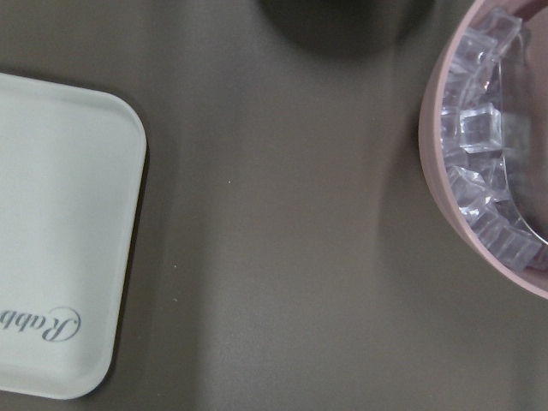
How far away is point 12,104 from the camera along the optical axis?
0.947ft

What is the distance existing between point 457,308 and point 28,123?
0.354 m

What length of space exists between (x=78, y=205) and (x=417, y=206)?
25.6 centimetres

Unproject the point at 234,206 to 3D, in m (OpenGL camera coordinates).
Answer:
(-0.031, -0.002, -0.299)

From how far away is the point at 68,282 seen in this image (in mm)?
297

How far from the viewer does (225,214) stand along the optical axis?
300 mm

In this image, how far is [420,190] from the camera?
305 mm

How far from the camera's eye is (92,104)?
291 mm

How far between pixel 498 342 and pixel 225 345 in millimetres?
216

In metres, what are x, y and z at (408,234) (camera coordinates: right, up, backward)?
(0.103, -0.023, -0.306)

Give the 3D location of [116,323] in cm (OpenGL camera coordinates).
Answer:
(-12.0, -9.0, -30.0)

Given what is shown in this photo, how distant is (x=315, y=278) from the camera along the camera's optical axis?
1.000ft

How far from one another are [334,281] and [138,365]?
163 millimetres

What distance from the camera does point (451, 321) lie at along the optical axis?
0.311 m

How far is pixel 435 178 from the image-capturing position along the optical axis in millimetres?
219

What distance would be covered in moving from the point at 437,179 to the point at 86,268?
25.2 cm

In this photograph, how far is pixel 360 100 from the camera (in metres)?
0.299

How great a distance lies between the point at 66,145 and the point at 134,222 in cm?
7.5
